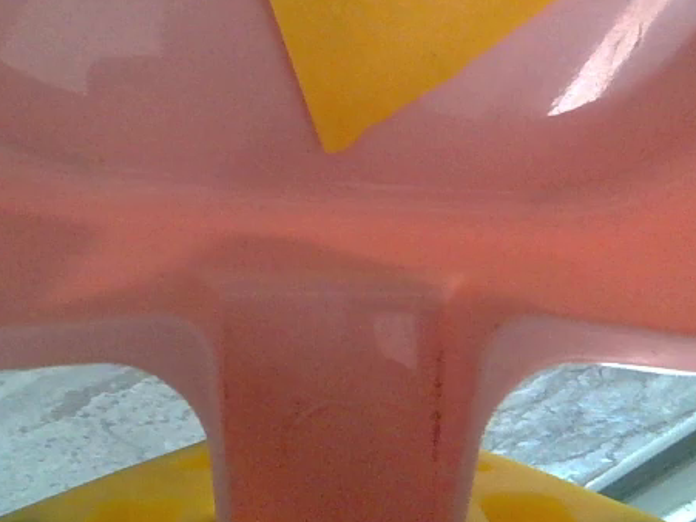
The camera sees the pan near x=50, y=101 at a depth of 8.0 cm.
The camera is separated from the point at x=185, y=498 by 7.0 cm.
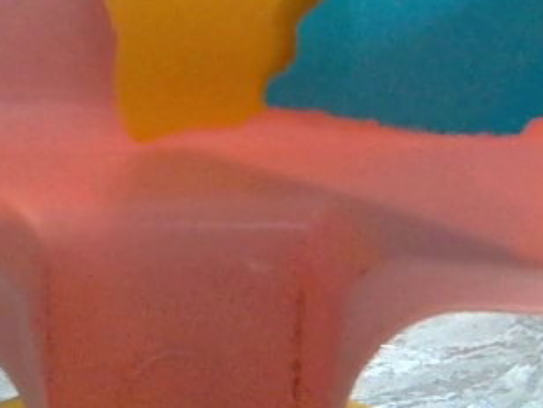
The camera sees the point at x=18, y=135 at a depth of 7.2 cm.
The camera is separated from the point at x=401, y=351 by 13.9 cm.
